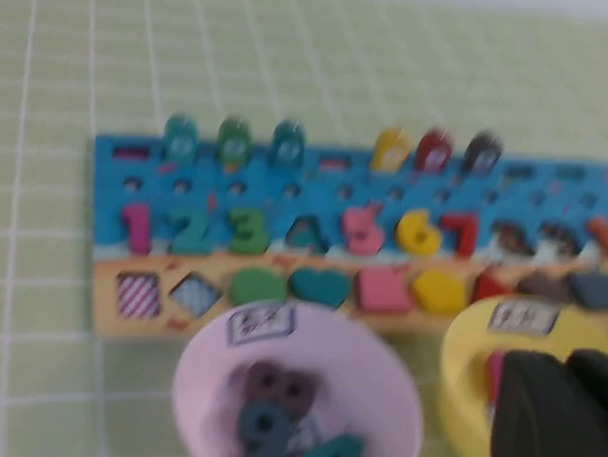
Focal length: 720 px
Do you have the board in sight? Reply YES or NO. YES
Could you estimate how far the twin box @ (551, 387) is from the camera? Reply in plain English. There isn't a twin box in this view.
Is the surface at (311, 303) farther from the camera than the surface at (471, 80), or is it the other way around? Reply in plain English. It would be the surface at (471, 80).
